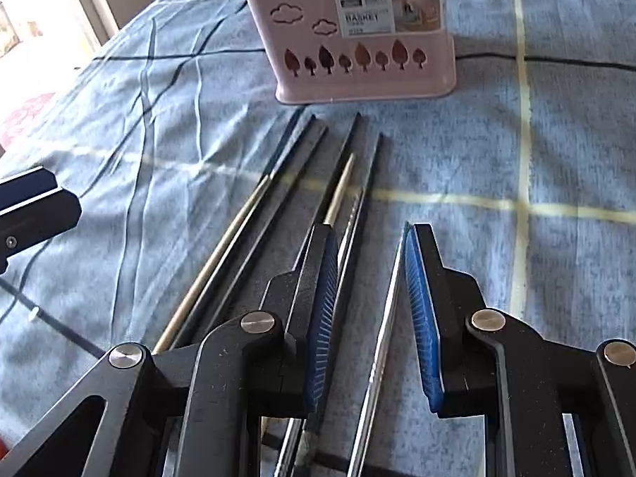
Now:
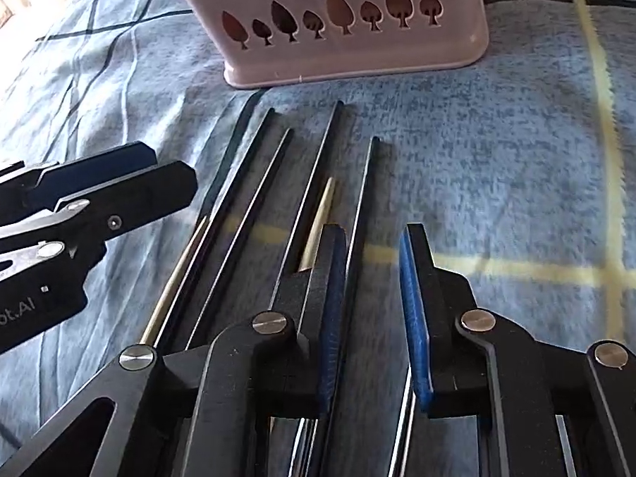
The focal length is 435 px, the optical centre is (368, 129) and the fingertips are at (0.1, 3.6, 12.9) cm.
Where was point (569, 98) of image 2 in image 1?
[502, 114]
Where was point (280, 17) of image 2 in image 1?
[324, 57]
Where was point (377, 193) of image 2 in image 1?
[381, 161]
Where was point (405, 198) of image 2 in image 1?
[397, 165]
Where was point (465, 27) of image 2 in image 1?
[439, 71]
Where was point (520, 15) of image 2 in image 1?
[478, 67]
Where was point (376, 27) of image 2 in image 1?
[384, 68]
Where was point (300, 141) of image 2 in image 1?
[332, 135]
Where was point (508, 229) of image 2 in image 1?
[459, 180]
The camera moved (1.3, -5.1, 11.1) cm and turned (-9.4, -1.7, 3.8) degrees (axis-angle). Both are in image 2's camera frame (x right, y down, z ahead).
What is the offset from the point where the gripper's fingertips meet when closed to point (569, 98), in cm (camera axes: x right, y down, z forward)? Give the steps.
In image 1: (502, 114)
Lens distortion: noticeable, but triangulation still works here
Without the rotation = (502, 114) rotated by (9.4, 1.7, -3.8) degrees = (516, 31)
Shift in y = 31 − 98 = -67 px
Pixels from centre = 31 − 129 = -98 px
Depth = (focal length × move down − pixels from centre × move ahead) / shift = (435 × (-5.1) − (-98) × 11.1) / (-67) = (-2218.5 − (-1087.8)) / (-67) = -1130.7 / (-67) = 16.9 cm
Right of the camera ≈ 8.5 cm
Down from the camera ≈ -1.3 cm
Offset = (right, down, depth) − fingertips = (8.5, -1.3, 16.9) − (0.1, 3.6, 12.9) = (8.4, -4.9, 4.0) cm
Would closing now pinch that exact spot? no
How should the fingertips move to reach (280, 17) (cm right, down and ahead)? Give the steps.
In image 1: (324, 57)
Lens distortion: small
Without the rotation = (324, 57) rotated by (9.4, 1.7, -3.8) degrees = (328, -16)
Shift in x = 328 − 280 = 48 px
Pixels from centre = 328 − 368 = -40 px
Depth = (focal length × move right − pixels from centre × move ahead) / shift = (435 × 1.3 − (-40) × 11.1) / 48 = (565.5 − (-444)) / 48 = 1009.5 / 48 = 21.0 cm
Right of the camera ≈ -4.4 cm
Down from the camera ≈ -5.6 cm
Offset = (right, down, depth) − fingertips = (-4.4, -5.6, 21.0) − (0.1, 3.6, 12.9) = (-4.5, -9.2, 8.1) cm
Would closing now pinch that exact spot? no
